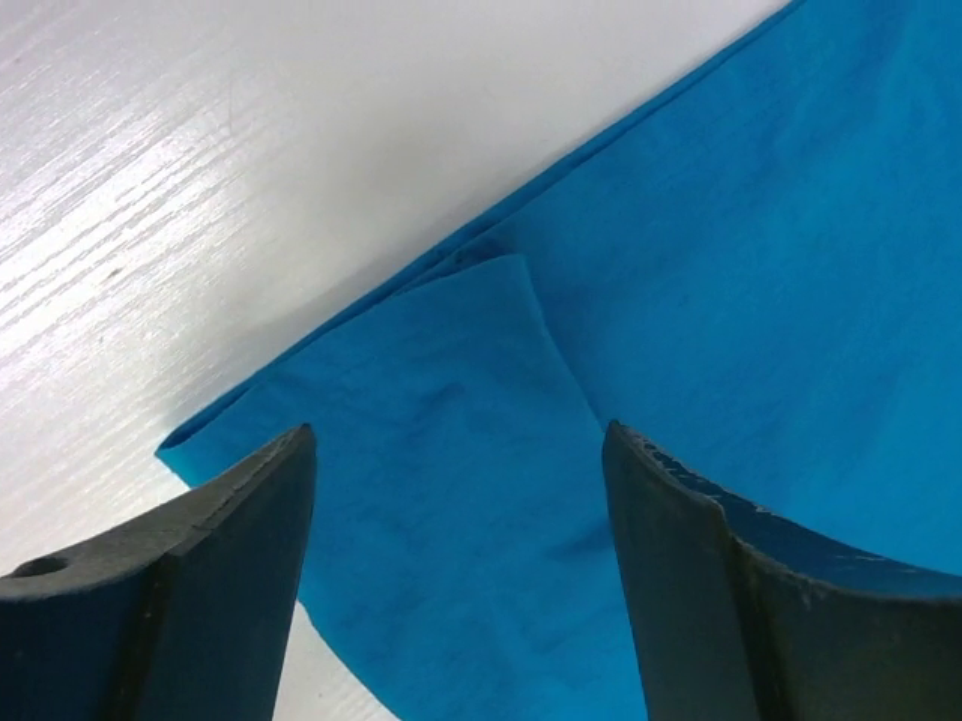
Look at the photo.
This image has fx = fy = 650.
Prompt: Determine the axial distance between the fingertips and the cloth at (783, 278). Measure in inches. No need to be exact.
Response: 3

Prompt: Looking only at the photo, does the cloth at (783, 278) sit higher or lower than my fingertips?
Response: higher

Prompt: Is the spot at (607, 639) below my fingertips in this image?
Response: yes

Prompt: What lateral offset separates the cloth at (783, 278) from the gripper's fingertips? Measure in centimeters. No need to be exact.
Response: right: 11

